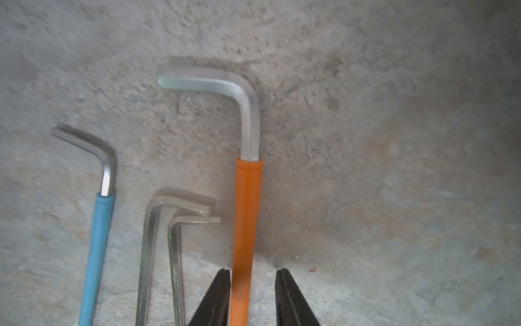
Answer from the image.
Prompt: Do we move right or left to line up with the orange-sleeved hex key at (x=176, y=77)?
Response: left

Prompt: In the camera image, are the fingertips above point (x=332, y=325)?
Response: yes

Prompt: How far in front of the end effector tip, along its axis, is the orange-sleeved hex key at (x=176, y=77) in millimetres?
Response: ~19 mm

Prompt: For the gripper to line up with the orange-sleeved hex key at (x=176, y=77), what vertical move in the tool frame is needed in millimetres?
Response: up by 86 mm

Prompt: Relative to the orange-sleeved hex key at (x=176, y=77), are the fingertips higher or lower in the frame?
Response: lower

